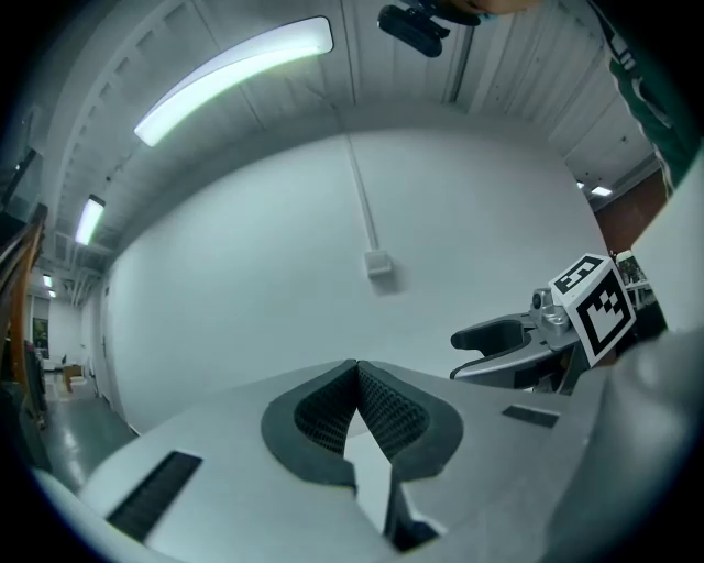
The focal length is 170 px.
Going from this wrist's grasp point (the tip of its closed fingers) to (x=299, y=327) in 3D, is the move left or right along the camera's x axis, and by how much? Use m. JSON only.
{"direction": "left", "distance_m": 0.210}

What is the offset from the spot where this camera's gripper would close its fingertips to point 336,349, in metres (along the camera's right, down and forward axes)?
(-0.070, 0.197, 0.462)

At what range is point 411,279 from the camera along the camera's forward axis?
59.7 centimetres

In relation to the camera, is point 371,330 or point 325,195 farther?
point 325,195

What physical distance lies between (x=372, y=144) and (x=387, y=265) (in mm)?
719

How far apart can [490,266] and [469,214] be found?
9.64 inches

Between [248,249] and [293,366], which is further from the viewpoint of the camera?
[248,249]

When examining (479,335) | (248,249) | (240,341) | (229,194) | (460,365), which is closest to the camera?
(479,335)

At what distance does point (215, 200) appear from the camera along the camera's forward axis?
82.3cm

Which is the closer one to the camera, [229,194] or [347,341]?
[347,341]

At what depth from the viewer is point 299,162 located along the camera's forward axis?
2.599ft

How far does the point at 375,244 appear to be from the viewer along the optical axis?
637 millimetres

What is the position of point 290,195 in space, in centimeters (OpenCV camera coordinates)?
(-30.6, -41.5, 74.2)

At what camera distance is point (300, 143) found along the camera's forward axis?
2.736ft

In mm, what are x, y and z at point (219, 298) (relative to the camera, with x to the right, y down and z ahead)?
(-637, 91, 669)

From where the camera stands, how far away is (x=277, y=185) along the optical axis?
771mm

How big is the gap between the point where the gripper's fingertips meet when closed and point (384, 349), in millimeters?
495

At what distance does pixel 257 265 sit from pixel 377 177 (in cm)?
68.0

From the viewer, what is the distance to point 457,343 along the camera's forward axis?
204mm

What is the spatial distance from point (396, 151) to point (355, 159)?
8.85 inches

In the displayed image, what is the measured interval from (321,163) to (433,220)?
635 millimetres

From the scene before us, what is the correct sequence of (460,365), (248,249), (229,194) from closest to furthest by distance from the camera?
(460,365) → (248,249) → (229,194)

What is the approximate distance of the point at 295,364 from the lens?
57.4 centimetres

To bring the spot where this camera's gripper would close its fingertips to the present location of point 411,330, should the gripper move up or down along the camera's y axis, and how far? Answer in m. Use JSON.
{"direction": "down", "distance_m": 0.127}

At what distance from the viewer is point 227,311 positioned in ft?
2.131

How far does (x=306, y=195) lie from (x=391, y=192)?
15.49 inches

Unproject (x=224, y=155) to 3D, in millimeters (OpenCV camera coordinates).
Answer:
(-1013, -981, 940)
